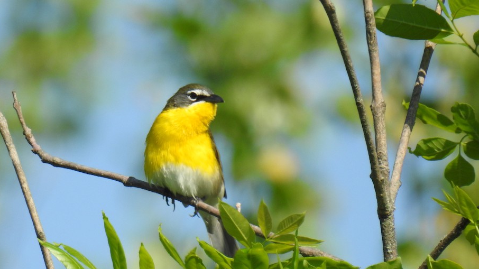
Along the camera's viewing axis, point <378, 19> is 35.7 inches out.
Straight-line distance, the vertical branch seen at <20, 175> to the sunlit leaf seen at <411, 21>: 14.2 inches.
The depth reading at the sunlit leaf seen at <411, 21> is 35.3 inches.
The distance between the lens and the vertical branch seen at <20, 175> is 35.5 inches.
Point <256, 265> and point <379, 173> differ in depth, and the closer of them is point <256, 265>.
